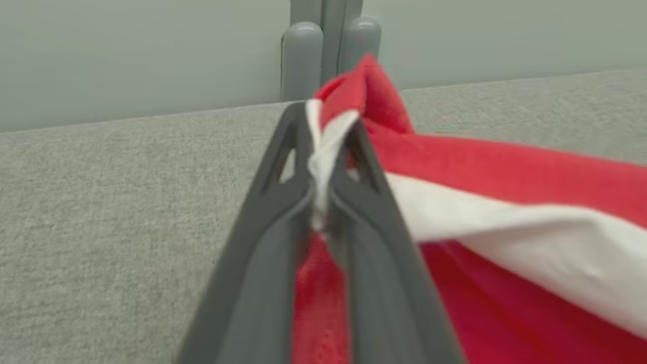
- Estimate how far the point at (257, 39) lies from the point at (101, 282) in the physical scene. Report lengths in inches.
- roughly 14.1 in
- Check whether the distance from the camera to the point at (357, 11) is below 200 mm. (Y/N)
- N
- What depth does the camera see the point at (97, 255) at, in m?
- Approximately 0.156 m.
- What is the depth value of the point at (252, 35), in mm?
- Estimated at 463 mm.
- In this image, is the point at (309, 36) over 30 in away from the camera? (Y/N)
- N
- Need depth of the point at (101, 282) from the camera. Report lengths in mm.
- The point at (101, 282) sits about 149 mm away.
